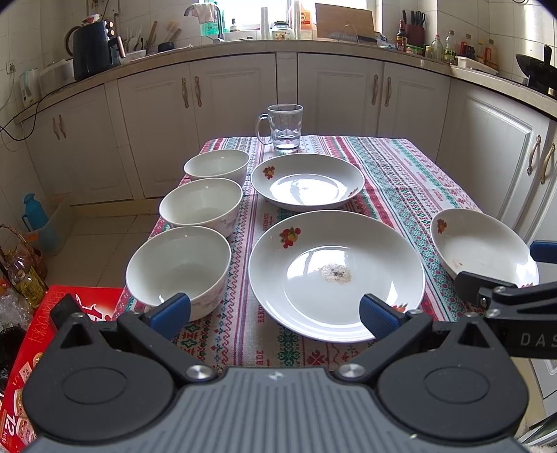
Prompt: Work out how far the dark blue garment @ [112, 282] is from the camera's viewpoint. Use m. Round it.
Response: no dark blue garment in view

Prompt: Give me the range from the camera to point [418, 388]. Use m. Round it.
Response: 0.05 meters

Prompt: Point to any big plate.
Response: [334, 275]

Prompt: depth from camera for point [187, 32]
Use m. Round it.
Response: 1.13 meters

